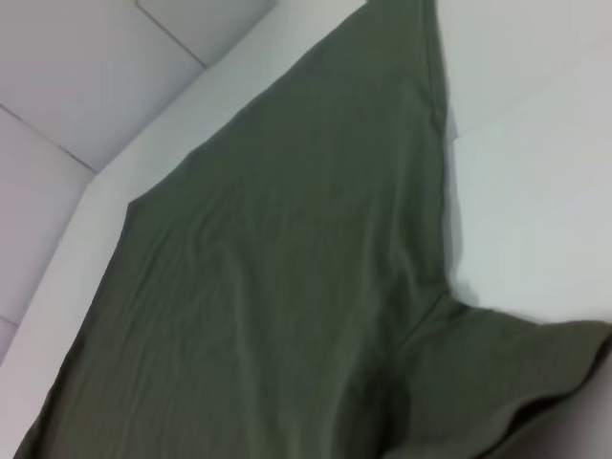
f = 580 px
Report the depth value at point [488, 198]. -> Maybe 330 mm.
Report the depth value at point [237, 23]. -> Maybe 945 mm.
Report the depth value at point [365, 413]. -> Maybe 295 mm.
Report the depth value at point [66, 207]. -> Maybe 1151 mm.
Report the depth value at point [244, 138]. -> Maybe 674 mm.
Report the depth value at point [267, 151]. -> Maybe 599 mm.
